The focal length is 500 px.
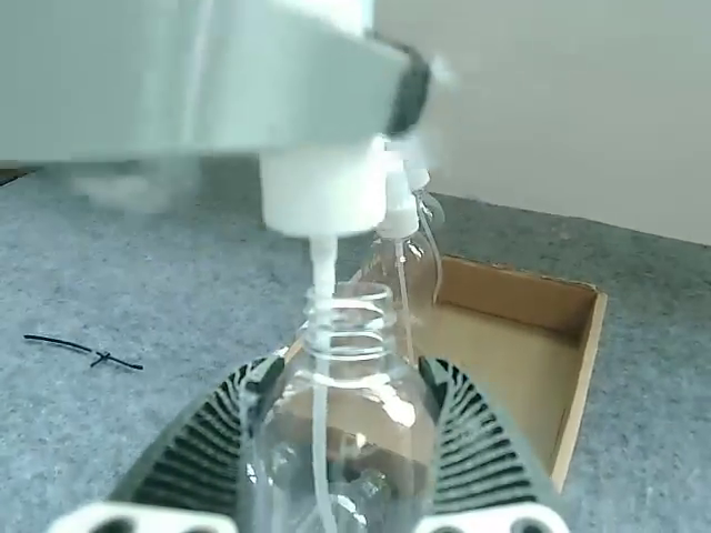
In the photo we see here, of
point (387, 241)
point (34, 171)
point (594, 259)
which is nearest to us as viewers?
point (387, 241)

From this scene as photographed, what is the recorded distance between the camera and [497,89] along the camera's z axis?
42.9 cm

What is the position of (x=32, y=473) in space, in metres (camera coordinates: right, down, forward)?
(-0.186, 0.115, 0.277)

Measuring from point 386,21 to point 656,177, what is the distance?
0.264 metres

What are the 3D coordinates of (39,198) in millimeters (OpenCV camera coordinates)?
(-368, -77, 562)

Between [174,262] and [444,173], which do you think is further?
[444,173]

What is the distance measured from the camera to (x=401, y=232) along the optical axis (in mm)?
258

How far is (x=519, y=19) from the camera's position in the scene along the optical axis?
15.36 inches

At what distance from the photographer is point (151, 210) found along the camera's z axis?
0.522 metres

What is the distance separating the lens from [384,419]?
106 millimetres

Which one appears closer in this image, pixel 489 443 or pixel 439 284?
pixel 489 443

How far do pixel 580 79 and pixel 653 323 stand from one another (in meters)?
0.194

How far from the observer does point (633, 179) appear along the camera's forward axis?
0.414 meters

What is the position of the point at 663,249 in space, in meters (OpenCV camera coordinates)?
(0.241, -0.015, 0.411)

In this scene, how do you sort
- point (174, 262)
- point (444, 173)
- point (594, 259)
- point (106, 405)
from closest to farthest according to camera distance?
point (106, 405), point (594, 259), point (174, 262), point (444, 173)

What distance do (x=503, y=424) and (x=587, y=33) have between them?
1.218 feet

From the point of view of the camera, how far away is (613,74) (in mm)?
379

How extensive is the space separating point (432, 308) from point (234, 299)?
0.506ft

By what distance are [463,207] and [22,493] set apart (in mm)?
399

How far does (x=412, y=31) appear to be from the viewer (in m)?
0.439

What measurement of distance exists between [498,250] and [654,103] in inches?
6.21

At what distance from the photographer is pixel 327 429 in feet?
0.337

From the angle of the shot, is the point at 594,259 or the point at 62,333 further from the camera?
the point at 594,259
